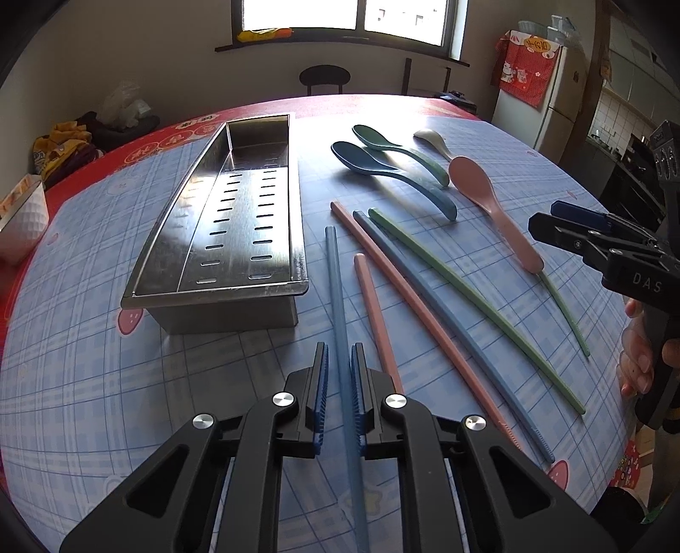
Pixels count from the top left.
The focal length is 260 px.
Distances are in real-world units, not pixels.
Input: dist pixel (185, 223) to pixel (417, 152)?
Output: 9.5 in
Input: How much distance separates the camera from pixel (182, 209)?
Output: 6.5 in
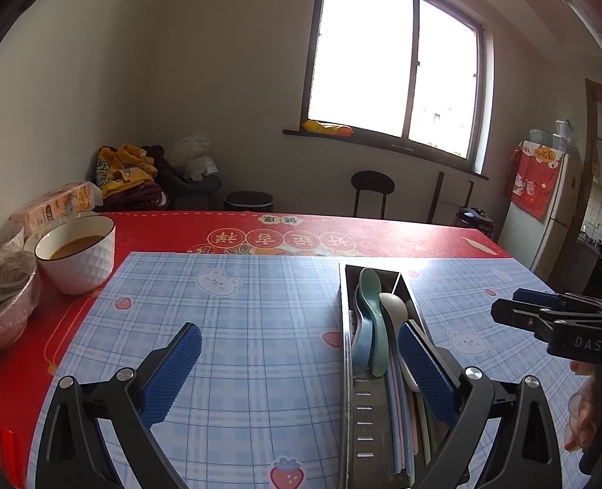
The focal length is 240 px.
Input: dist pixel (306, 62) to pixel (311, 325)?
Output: 50.4 in
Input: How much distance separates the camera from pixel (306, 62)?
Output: 40.0 in
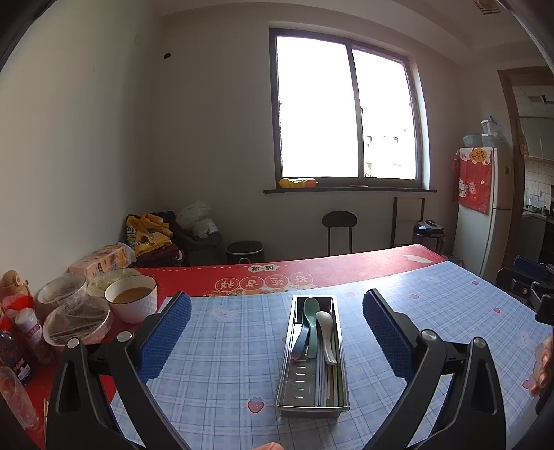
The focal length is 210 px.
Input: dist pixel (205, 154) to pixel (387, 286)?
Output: 50.6 in
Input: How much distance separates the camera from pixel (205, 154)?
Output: 51.3 in
